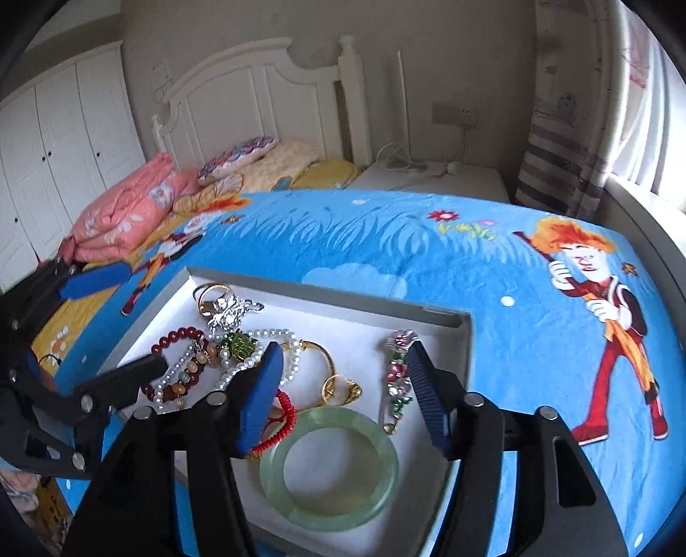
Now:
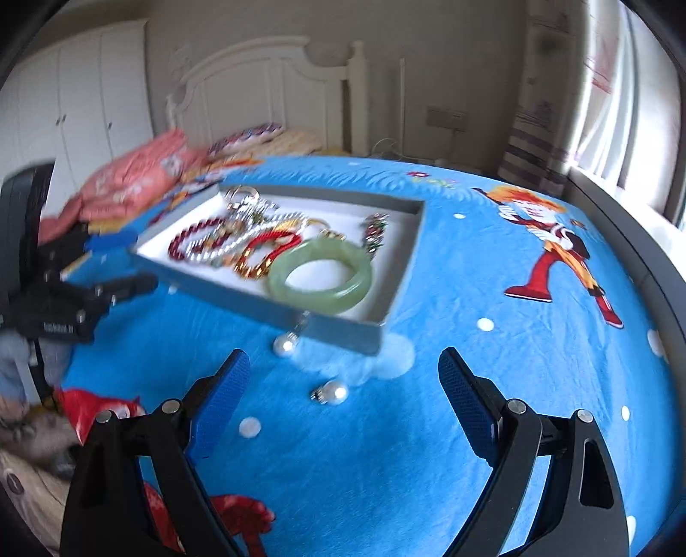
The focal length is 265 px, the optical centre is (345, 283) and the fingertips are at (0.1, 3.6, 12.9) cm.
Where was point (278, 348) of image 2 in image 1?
out of view
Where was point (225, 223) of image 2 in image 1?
[198, 343]
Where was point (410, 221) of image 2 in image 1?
[447, 337]
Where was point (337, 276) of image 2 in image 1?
[348, 451]
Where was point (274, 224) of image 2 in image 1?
[258, 358]
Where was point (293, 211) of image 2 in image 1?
[282, 322]
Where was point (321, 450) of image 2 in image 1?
out of view
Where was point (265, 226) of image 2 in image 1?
[246, 364]
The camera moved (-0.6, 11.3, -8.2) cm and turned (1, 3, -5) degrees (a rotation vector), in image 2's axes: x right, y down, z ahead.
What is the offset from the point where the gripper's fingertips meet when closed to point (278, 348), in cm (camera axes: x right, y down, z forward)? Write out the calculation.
Same point in image 1: out of view, so can't triangulate
Estimated depth ~ 15.6 cm
Right of the camera ~ -4.1 cm
Down from the camera ~ 4.0 cm
From the fingertips = (right, down, depth) - fingertips = (-4.1, 4.0, 15.6) - (0.1, 3.6, 12.9) = (-4.2, 0.4, 2.7) cm
Between the fingers? no
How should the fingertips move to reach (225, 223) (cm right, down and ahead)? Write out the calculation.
Same point in image 1: (198, 343)
Lens distortion: too large to triangulate
Estimated depth ~ 27.1 cm
Right of the camera ~ -13.5 cm
Down from the camera ~ -6.8 cm
From the fingertips = (right, down, depth) - fingertips = (-13.5, -6.8, 27.1) - (0.1, 3.6, 12.9) = (-13.6, -10.4, 14.2) cm
Between the fingers? no
